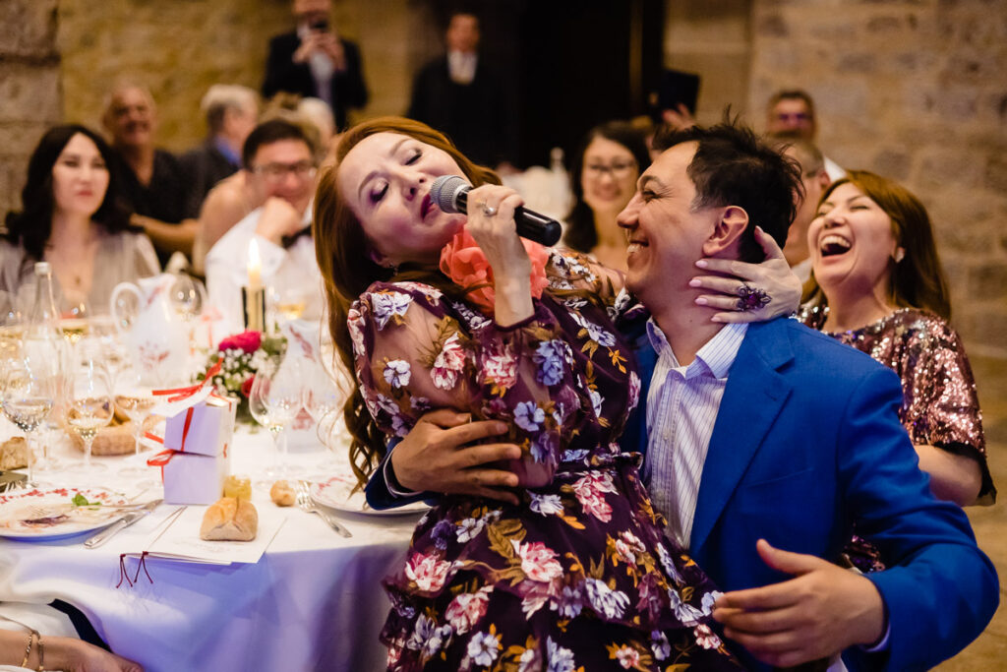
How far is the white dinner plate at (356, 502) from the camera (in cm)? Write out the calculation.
Opposite edges: (311, 486), (426, 512)
Actual size parallel to the image plane ≈ 22.8 cm
Size in the image = √((426 − 311)² + (512 − 486)²) = 118 px
Focal length ≈ 950 px
Distance = focal length × actual size ÷ size in the image = 950 × 22.8 ÷ 118 = 183.6 cm
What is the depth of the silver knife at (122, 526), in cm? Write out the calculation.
Opposite edges: (85, 548), (161, 501)
Actual size parallel to the image plane ≈ 15.8 cm
Size in the image = √((161 − 85)² + (548 − 501)²) = 89 px
Distance = focal length × actual size ÷ size in the image = 950 × 15.8 ÷ 89 = 168.7 cm
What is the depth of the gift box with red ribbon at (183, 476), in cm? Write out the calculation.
Opposite edges: (147, 464), (228, 472)
Actual size parallel to the image plane ≈ 15.7 cm
Size in the image = √((228 − 147)² + (472 − 464)²) = 81 px
Distance = focal length × actual size ÷ size in the image = 950 × 15.7 ÷ 81 = 184.1 cm
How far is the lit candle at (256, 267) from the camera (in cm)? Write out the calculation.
Opposite edges: (253, 237), (256, 290)
Actual size parallel to the image plane ≈ 15.1 cm
Size in the image = √((256 − 253)² + (290 − 237)²) = 53 px
Distance = focal length × actual size ÷ size in the image = 950 × 15.1 ÷ 53 = 270.7 cm
